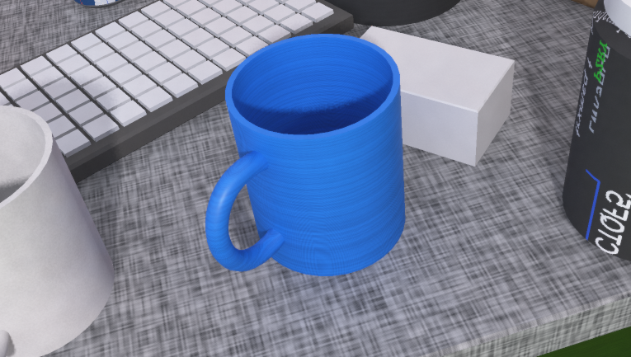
> By how much does the camera's distance to the keyboard at (157, 64) exceed its distance to the mug at (317, 177)?
A. 63.6 centimeters
B. 32.7 centimeters
C. 16.8 centimeters
C
> Guess how far the box at (448, 94) is from the lens.
A. 38.7 centimeters
B. 64.5 centimeters
A
> Which is at a greater distance from the camera, pixel (61, 90) or pixel (499, 306)?
A. pixel (499, 306)
B. pixel (61, 90)
B
> How far are the mug at (317, 177) and the keyboard at (157, 64) from each other?
A. 21.2 centimeters
B. 5.8 centimeters
C. 11.1 centimeters
D. 40.5 centimeters
A
> whats closer to the camera pixel (507, 97) or pixel (412, 27)
A. pixel (507, 97)
B. pixel (412, 27)
A
